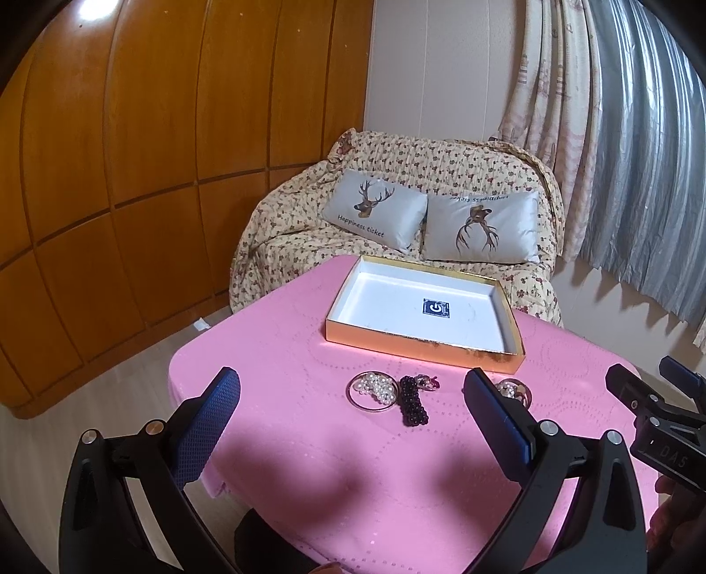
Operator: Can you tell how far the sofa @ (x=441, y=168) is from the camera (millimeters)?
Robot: Approximately 1170 mm.
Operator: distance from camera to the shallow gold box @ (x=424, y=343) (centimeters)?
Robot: Approximately 35.4 cm.
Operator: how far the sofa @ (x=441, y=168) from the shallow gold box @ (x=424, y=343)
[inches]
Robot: Approximately 44.1 in.
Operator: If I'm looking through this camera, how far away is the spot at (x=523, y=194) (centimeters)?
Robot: Approximately 90.6 cm.
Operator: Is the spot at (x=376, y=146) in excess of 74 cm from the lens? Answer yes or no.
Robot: Yes.
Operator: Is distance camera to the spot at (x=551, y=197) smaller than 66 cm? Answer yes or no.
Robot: No.
